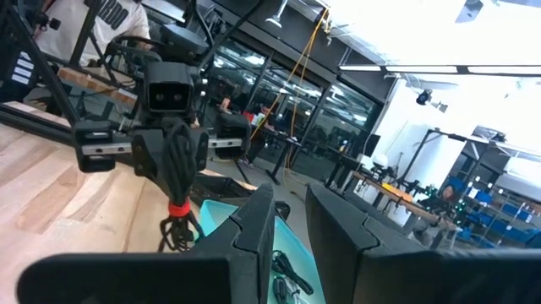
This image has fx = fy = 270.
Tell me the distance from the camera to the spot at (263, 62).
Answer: 4.55 m.
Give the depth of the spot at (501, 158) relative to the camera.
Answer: 4.48 m.
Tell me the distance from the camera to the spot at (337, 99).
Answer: 4.96 m.
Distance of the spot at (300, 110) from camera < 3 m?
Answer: No.
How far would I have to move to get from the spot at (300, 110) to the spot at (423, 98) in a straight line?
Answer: 2.13 m.
